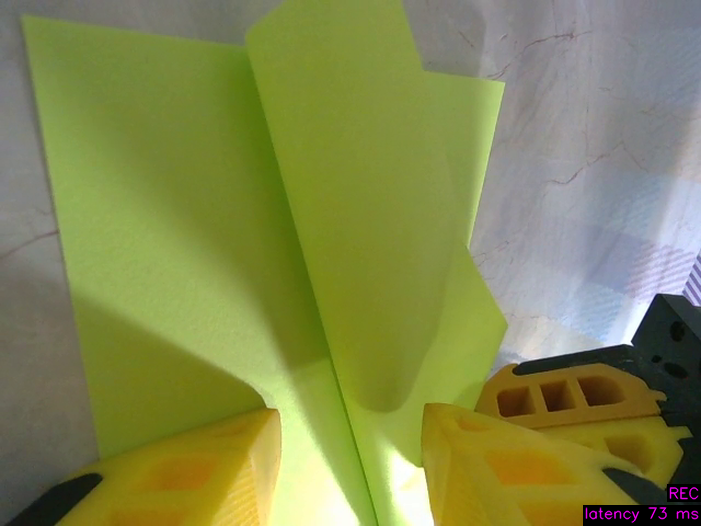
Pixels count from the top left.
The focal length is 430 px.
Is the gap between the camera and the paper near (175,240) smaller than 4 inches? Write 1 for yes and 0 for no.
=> 1
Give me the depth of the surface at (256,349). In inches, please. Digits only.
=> 3.2
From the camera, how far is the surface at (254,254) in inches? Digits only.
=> 2.9
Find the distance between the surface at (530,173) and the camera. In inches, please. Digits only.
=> 5.3
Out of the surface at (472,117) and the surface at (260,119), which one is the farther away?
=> surface at (472,117)
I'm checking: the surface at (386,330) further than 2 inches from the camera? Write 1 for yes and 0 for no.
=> 1
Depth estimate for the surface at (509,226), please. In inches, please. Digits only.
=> 5.4
